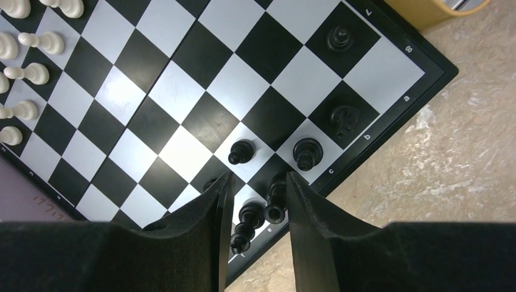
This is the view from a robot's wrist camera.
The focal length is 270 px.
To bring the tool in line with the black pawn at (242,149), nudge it left.
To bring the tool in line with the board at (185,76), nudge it left.
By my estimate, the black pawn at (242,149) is 17.9cm from the camera.
